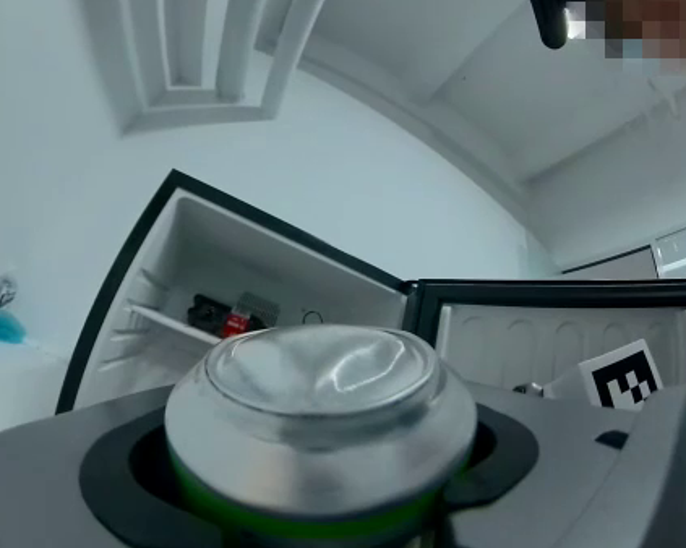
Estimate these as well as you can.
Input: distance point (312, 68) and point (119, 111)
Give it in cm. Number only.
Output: 112.8
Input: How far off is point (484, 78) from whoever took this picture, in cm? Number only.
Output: 156.0
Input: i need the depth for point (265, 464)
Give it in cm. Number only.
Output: 5.3
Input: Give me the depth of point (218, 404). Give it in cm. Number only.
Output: 6.6
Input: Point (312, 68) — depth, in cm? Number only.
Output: 120.5
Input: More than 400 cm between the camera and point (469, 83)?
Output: no
